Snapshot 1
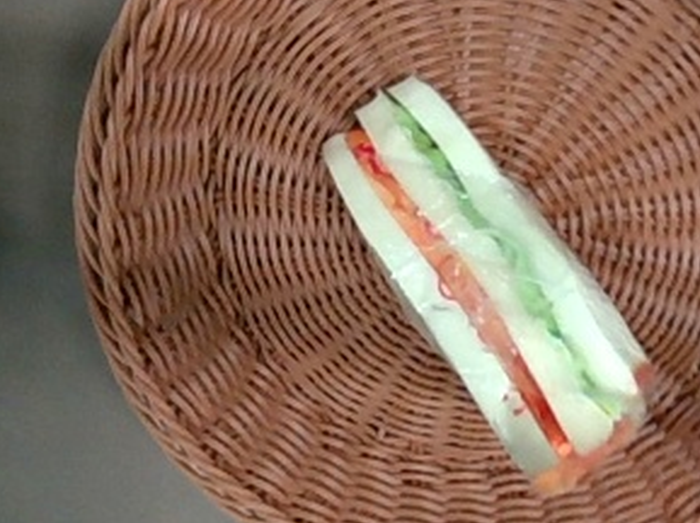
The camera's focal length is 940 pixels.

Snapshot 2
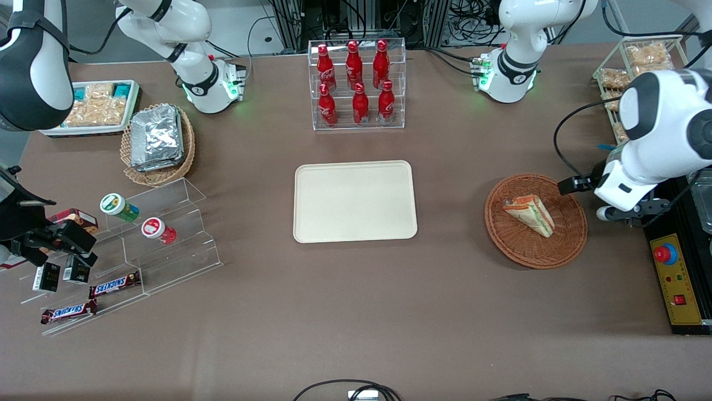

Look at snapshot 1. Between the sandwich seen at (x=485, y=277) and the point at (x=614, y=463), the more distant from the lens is the point at (x=614, y=463).
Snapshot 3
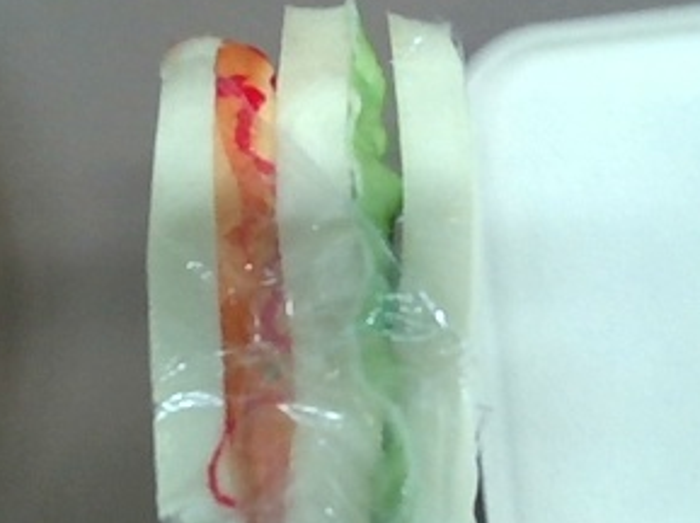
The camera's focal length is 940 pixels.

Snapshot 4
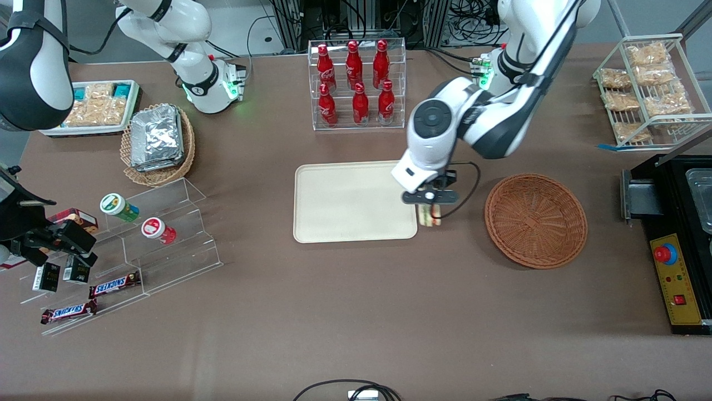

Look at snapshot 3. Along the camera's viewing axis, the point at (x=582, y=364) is 31.3 cm out.
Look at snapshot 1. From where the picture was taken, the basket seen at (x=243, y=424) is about 38.3 cm away.
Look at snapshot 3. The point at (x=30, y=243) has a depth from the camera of 34.5 cm.
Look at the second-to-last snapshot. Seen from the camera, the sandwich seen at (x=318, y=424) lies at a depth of 11.0 cm.
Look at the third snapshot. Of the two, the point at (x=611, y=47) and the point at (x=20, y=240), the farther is the point at (x=20, y=240).
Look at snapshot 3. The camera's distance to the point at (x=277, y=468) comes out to 10.9 cm.
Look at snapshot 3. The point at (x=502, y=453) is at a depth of 32.4 cm.
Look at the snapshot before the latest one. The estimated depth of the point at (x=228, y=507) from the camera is 10.8 cm.
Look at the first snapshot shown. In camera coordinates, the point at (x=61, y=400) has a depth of 43.2 cm.
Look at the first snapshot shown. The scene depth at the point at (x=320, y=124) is 36.2 cm.
